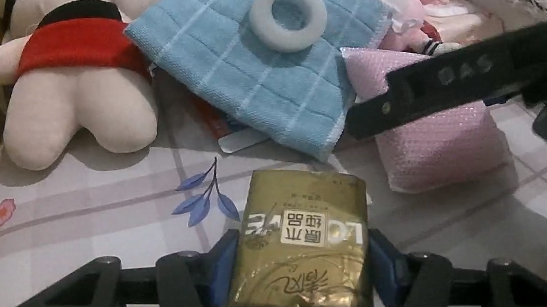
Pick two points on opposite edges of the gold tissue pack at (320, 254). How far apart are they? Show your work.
Physical size: about 4.3 cm
Endpoints: (237, 251), (365, 257)
Apparent size = sqrt((365 - 237)^2 + (257 - 251)^2) = 128 px
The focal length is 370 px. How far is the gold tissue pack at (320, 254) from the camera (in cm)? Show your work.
Depth = focal length * physical size / apparent size = 370 * 4.3 / 128 = 12.4 cm
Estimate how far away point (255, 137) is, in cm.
22.8
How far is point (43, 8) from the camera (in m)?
0.20
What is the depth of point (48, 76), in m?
0.18
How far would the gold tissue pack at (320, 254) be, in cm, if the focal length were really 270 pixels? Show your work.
Depth = focal length * physical size / apparent size = 270 * 4.3 / 128 = 9.1 cm
